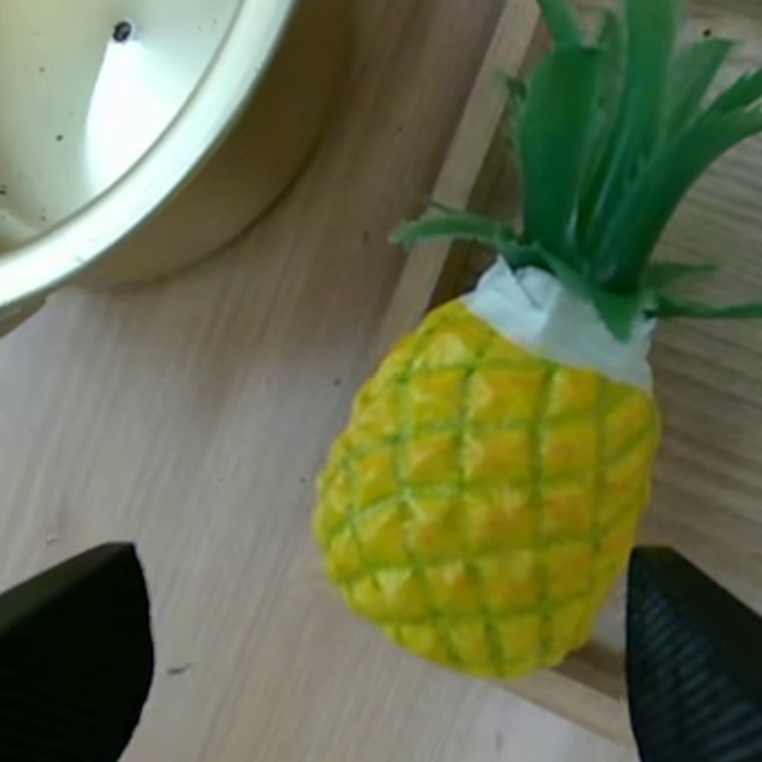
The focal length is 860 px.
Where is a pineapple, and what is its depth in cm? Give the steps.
Pixel: (485, 483)
Endpoints: (474, 673), (678, 43)
Size in the image = sqrt((678 - 474)**2 + (673 - 43)**2) = 662 px
Real size ~ 10.9 cm
Distance from the camera = focal length * real size / size in the image = 860 * 10.9 / 662 = 14.2 cm
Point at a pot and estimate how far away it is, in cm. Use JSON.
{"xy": [56, 29], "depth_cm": 23.3}
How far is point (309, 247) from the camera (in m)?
0.217
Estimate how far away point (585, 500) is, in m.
0.139
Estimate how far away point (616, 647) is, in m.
0.185
